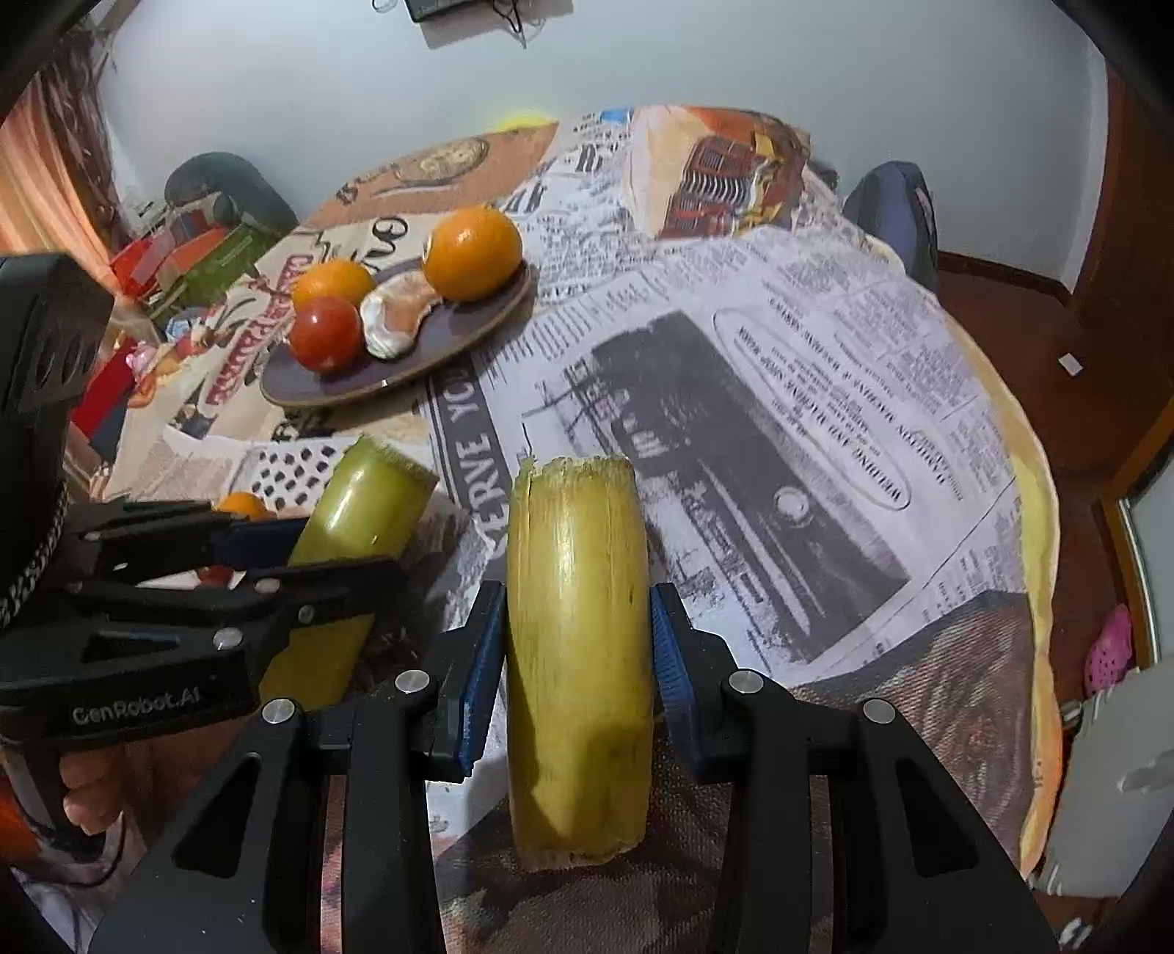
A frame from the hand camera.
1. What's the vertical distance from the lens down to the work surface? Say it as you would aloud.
Fourteen centimetres
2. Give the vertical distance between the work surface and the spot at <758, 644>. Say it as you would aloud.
Zero centimetres
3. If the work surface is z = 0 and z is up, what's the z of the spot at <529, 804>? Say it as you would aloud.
Three centimetres
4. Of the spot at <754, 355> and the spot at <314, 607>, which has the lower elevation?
The spot at <754, 355>
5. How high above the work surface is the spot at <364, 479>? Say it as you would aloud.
Four centimetres
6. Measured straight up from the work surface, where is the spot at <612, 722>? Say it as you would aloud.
Four centimetres
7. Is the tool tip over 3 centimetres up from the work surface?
Nope
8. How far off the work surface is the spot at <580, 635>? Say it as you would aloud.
Four centimetres
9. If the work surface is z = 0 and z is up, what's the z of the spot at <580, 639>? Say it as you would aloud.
Four centimetres
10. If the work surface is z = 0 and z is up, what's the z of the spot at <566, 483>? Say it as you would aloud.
Five centimetres
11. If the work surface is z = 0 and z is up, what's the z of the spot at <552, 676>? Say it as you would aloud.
Four centimetres
